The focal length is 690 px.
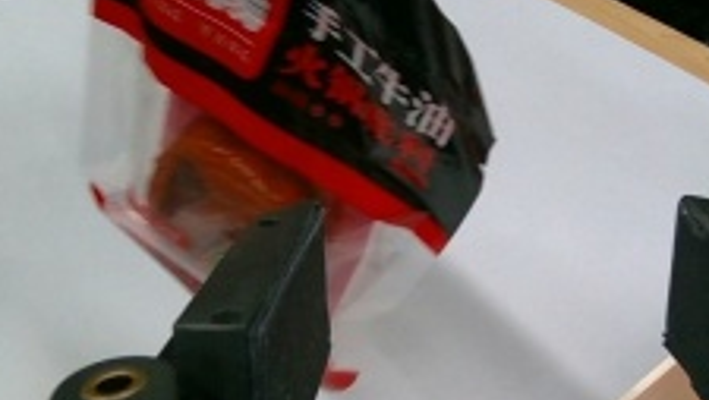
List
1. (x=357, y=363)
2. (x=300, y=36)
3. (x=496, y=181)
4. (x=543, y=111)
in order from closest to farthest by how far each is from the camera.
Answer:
(x=300, y=36), (x=357, y=363), (x=496, y=181), (x=543, y=111)

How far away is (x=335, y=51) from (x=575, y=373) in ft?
0.59

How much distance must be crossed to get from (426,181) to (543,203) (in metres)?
0.19

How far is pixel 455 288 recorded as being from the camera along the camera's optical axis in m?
0.31

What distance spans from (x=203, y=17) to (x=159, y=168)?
4.6 cm

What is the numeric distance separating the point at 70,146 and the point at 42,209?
0.05 m

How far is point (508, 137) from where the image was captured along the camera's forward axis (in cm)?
39.1

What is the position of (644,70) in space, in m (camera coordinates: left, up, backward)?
(-0.193, 0.087, -0.436)

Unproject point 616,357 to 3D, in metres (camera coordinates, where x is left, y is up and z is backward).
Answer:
(-0.110, -0.067, -0.277)

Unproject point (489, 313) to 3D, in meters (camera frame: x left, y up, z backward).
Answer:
(-0.060, -0.050, -0.298)

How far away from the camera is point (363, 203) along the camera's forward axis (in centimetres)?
18.1

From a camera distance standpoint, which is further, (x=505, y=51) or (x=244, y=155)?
(x=505, y=51)

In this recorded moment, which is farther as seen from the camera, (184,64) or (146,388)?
(184,64)

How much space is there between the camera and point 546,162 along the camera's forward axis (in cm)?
37.3

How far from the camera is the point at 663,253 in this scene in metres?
0.32

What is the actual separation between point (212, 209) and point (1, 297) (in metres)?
0.17

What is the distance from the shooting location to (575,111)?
40.6cm

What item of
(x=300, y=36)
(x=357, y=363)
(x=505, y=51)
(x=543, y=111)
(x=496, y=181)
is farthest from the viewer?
(x=505, y=51)

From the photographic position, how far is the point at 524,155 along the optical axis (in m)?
0.38

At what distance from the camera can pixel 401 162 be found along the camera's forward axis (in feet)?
0.58

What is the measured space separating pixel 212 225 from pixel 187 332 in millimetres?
129

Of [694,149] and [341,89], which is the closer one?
[341,89]

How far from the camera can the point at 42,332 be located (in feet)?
1.00
